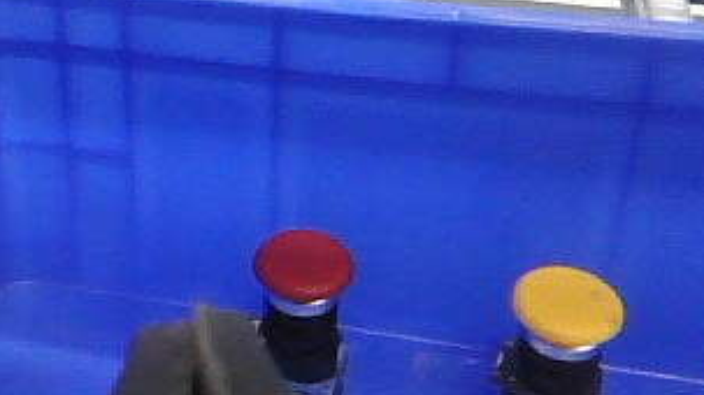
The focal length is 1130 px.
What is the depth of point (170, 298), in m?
0.51
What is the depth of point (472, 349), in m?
0.48
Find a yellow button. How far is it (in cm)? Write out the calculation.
Position in the image: (565, 305)
Endpoints: (514, 306), (623, 306)
Size in pixels = 623 − 514 = 109 px
True size ≈ 3.7 cm
Distance from the camera = focal length × true size ÷ size in pixels = 1130 × 3.7 ÷ 109 = 38.4 cm
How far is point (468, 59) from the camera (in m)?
0.42
